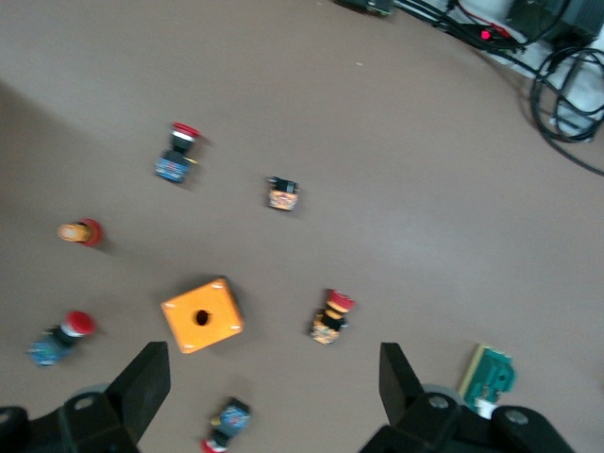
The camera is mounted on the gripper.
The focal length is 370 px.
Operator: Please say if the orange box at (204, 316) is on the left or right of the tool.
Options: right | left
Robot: left
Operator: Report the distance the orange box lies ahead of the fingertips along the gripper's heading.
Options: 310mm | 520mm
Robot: 310mm
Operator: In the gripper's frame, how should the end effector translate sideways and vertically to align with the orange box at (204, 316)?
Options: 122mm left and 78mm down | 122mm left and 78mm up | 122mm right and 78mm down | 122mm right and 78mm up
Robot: 122mm left and 78mm down
